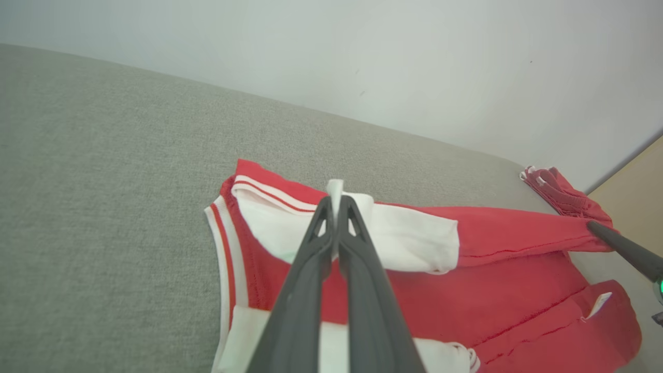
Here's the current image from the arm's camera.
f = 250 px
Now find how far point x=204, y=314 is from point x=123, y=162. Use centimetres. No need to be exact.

13 cm

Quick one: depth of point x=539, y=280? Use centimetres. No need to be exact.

27 cm

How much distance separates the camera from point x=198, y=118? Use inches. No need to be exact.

10 in

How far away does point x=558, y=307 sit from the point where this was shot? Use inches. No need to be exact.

10 in

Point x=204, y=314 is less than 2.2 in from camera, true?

no

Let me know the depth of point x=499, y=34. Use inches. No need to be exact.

21 in

